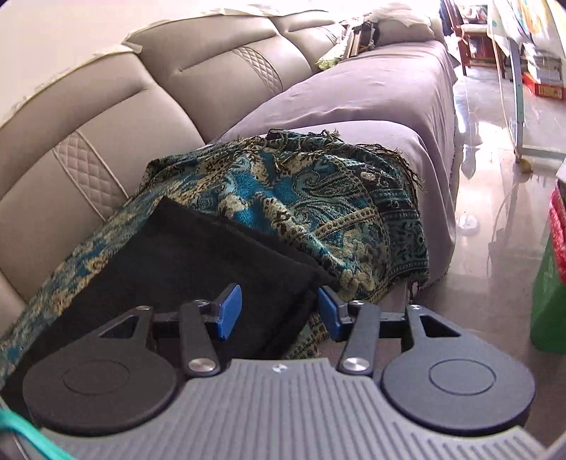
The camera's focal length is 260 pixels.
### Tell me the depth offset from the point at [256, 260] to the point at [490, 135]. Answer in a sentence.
The gap is 81 cm.

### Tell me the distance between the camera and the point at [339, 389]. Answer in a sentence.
I'd estimate 5 cm.

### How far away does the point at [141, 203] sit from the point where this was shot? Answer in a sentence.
The point at [141, 203] sits about 39 cm away.

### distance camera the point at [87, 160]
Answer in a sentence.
I'd say 48 cm.

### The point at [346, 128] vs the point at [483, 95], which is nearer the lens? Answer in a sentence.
The closer one is the point at [346, 128].

